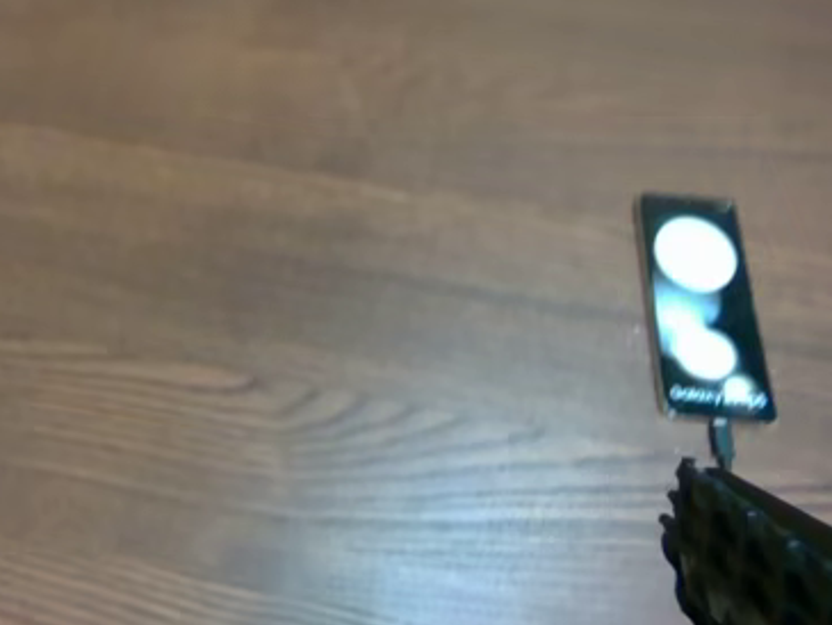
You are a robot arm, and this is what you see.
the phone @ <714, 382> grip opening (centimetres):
7.4
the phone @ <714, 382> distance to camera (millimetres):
474
